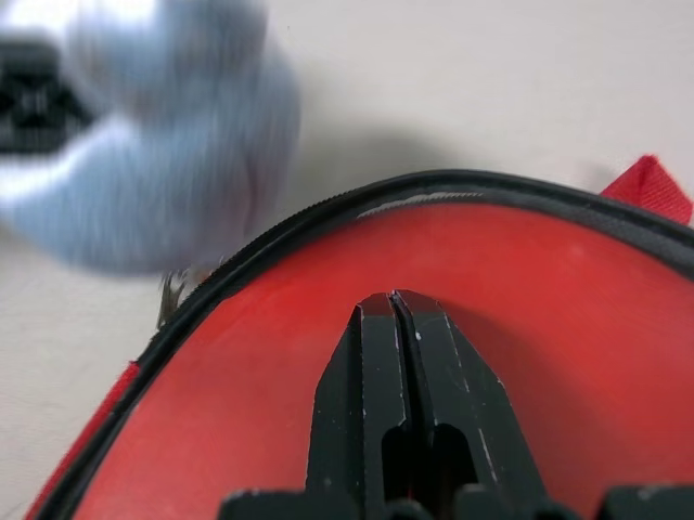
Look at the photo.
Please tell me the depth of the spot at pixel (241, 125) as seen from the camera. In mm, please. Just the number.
92

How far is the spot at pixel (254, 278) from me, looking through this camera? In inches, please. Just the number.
4.5

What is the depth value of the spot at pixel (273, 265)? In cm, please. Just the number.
11.7

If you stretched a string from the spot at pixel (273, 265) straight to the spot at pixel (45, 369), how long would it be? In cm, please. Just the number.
8.9

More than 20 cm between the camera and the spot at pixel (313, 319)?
No

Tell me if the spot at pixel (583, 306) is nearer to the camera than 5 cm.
No

